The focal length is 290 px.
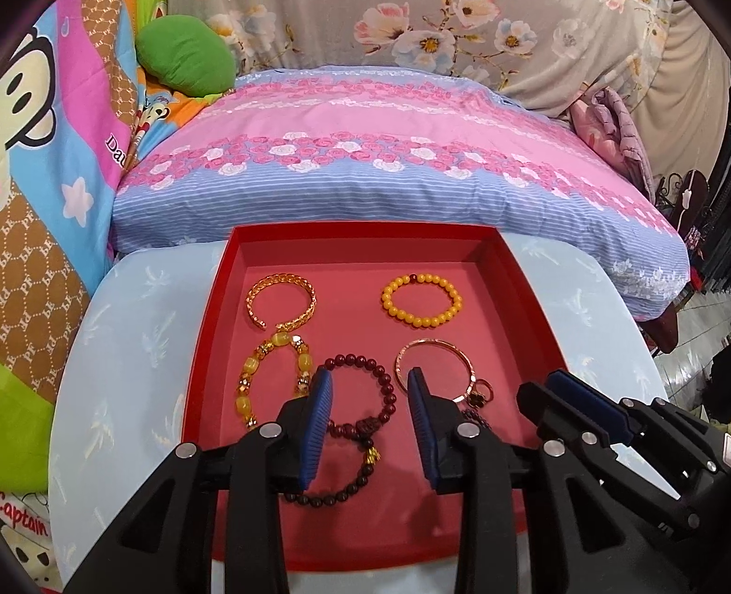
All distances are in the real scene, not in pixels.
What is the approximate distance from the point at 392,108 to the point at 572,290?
0.50 m

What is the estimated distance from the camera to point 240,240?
236mm

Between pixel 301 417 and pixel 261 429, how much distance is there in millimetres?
15

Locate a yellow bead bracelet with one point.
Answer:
[421, 300]

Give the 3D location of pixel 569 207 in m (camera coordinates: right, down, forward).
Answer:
(0.315, -0.140, 0.352)

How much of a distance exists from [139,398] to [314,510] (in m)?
0.16

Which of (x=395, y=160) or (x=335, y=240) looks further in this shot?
(x=395, y=160)

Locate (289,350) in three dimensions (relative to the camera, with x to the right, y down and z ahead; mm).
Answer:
(-58, 41, 213)

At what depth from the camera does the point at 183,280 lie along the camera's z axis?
250 millimetres

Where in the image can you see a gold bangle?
(281, 300)

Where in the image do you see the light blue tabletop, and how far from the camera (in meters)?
(133,333), 0.207 meters

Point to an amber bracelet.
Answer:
(270, 371)

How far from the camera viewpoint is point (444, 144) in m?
0.41

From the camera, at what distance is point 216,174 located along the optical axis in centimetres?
30.5

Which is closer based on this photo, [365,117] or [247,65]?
[365,117]

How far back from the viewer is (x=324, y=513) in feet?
0.46

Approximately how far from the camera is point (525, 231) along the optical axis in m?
0.35

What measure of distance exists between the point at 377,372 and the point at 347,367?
23 millimetres

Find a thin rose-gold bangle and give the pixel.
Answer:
(434, 371)

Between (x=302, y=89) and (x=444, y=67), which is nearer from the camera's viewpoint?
(x=302, y=89)

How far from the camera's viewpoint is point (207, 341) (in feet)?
0.56

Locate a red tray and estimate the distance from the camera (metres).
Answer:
[208, 324], 0.174 metres

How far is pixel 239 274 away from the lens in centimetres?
23.7
